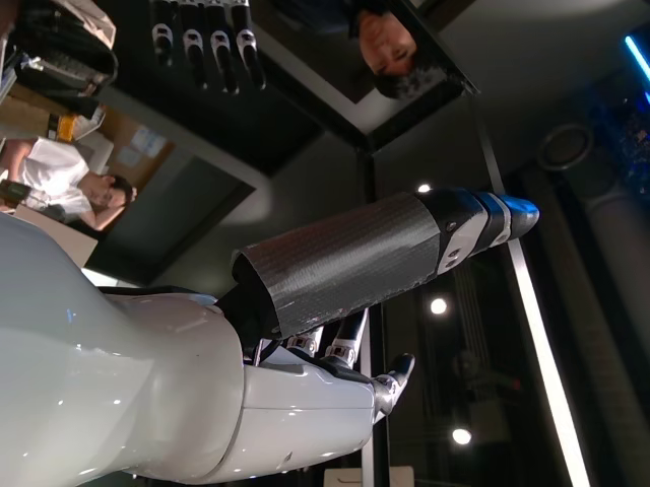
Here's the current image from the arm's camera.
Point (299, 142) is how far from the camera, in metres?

3.601

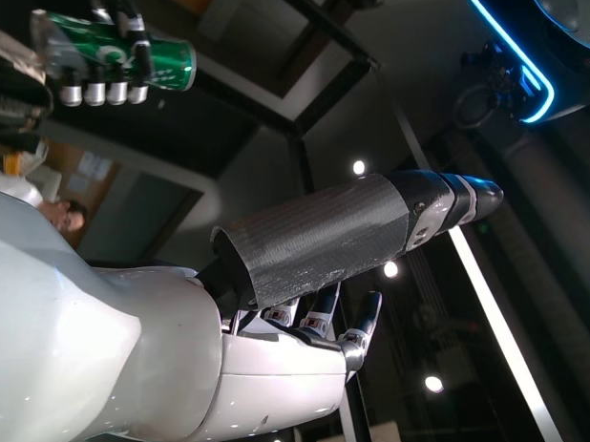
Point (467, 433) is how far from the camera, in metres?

2.792

